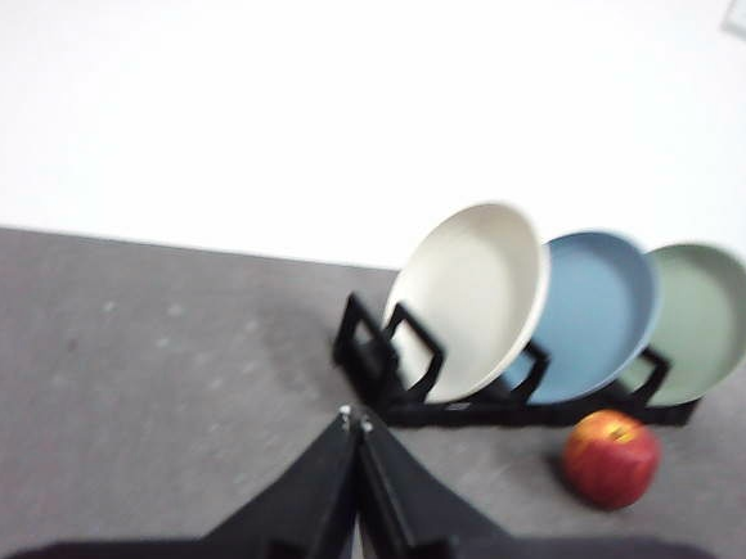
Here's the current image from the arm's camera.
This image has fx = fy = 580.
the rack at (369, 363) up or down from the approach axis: down
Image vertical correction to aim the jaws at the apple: down
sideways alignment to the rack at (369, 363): 0.013m to the right
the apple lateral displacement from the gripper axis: 0.206m to the right
